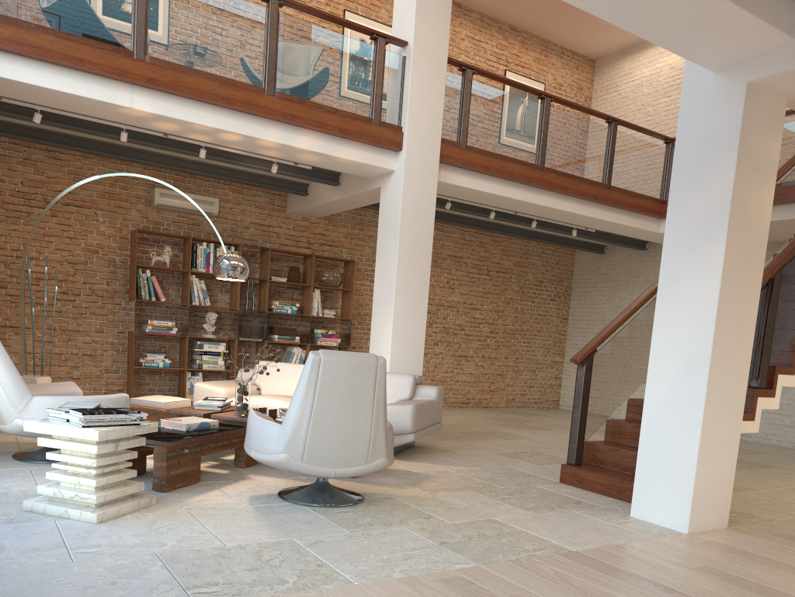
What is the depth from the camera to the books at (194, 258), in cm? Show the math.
Edges: (194, 243), (193, 270)
True size across the line of sight ≈ 35.6 cm
Size in the image = sqrt((194 - 193)^2 + (270 - 243)^2) = 27 px
Focal length ≈ 680 px
Depth = focal length * true size / size in the image = 680 * 35.6 / 27 = 896.6 cm
